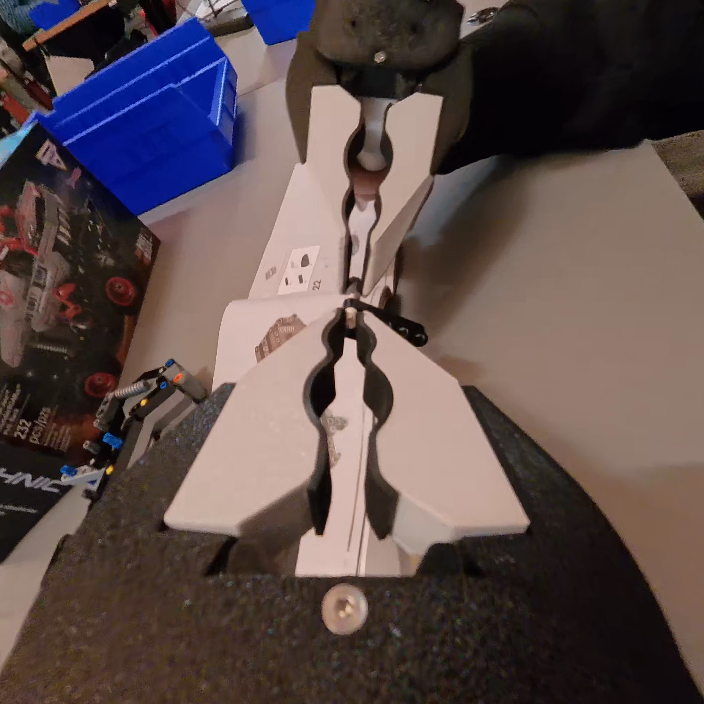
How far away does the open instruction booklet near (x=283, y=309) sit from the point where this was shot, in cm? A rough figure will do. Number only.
26

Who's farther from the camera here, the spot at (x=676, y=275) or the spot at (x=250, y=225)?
spot at (x=250, y=225)

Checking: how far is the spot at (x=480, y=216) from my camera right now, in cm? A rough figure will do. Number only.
27

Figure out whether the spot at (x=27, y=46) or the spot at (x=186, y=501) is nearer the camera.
spot at (x=186, y=501)

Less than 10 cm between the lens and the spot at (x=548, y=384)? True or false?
false

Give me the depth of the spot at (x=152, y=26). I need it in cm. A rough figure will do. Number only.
313

